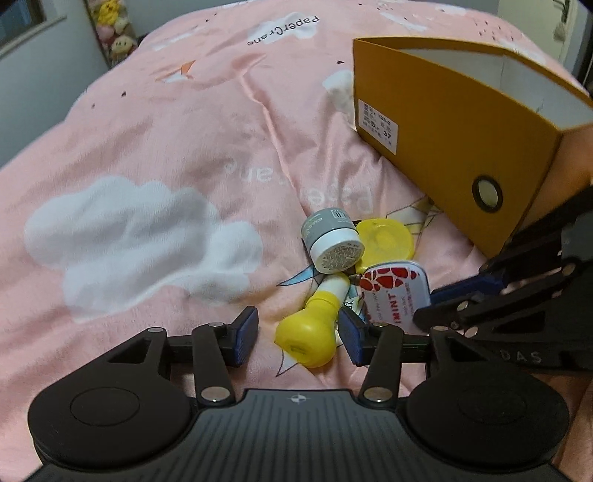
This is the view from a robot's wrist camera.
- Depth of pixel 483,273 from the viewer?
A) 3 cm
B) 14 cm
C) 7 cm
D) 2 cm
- B
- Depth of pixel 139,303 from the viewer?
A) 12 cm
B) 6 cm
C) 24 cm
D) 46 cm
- A
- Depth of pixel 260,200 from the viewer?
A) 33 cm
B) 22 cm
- B
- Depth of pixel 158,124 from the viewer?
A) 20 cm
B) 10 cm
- A
